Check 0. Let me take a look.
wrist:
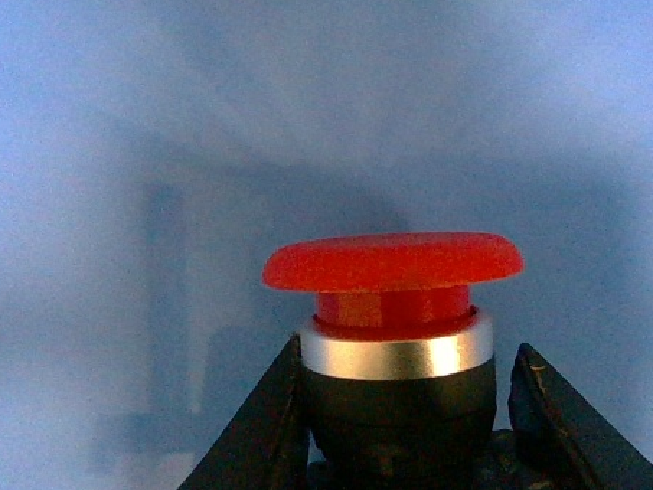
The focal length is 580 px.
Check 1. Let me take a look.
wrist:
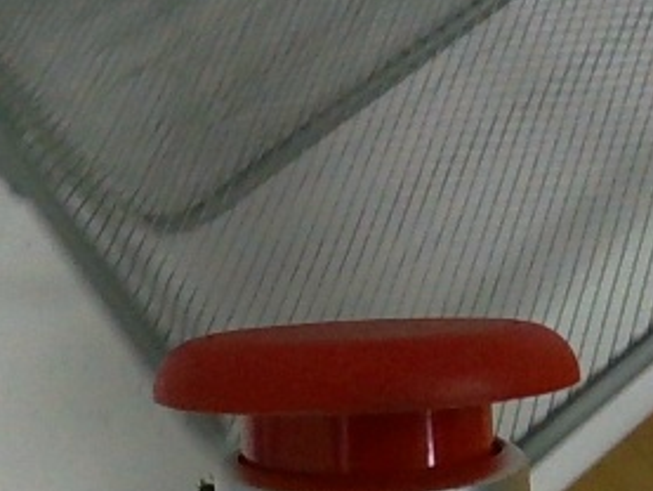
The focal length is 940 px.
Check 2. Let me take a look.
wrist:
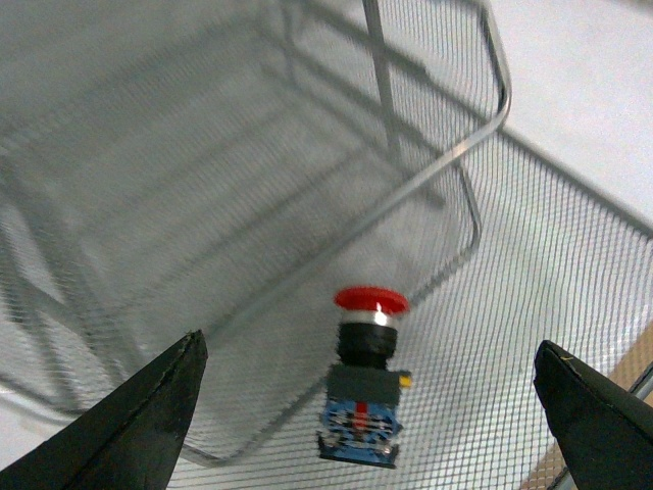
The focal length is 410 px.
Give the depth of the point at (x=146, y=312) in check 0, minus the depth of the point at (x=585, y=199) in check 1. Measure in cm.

-16

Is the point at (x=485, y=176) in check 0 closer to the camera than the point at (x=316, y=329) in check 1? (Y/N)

N

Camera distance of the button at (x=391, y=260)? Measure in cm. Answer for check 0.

8

